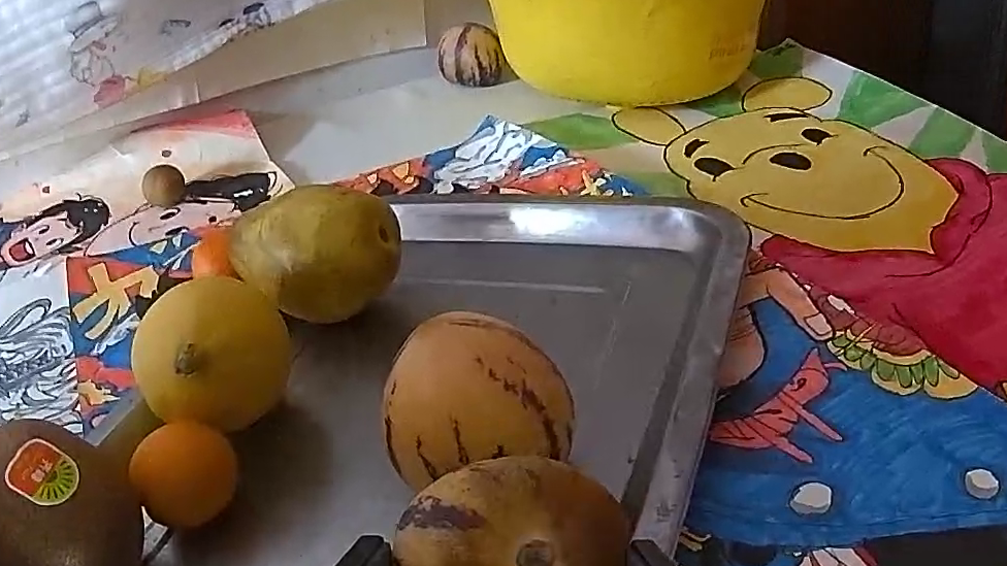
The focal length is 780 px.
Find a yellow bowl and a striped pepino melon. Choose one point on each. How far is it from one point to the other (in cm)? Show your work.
Yellow bowl: pixel (604, 36), depth ≈ 41.0 cm
Striped pepino melon: pixel (473, 390), depth ≈ 19.4 cm
Difference across the image ≈ 20.7 cm
Depth difference = 41.0 − 19.4 = 21.6 cm
Straight-line distance = √(difference across the image² + depth difference²) = √(20.7² + 21.6²) = 29.9 cm
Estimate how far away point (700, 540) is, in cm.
20.3
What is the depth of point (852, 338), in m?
0.24
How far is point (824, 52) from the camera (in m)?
0.55
